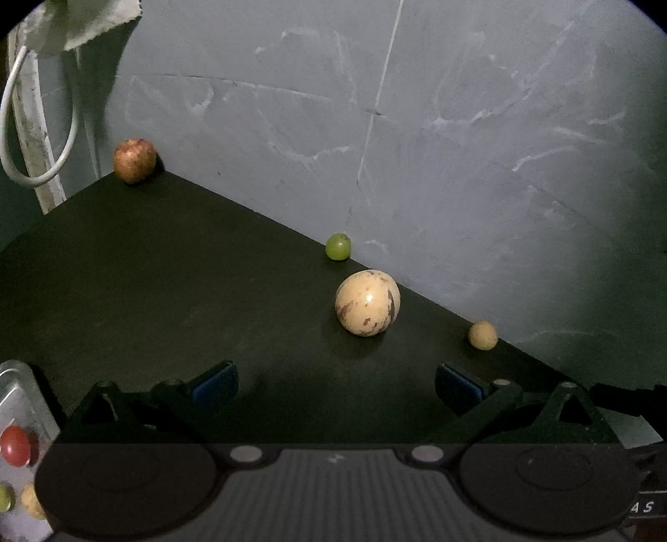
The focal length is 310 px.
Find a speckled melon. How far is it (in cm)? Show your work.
Location: (367, 302)
Edges: (336, 316), (399, 289)
Size in the image = √((399 − 336)² + (316 − 289)²) = 69 px
Physical size ≈ 5.1 cm
Distance = focal length × physical size / size in the image = 310 × 5.1 / 69 = 22.9 cm
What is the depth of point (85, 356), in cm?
18.2
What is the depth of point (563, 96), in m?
0.132
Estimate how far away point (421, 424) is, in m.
0.206
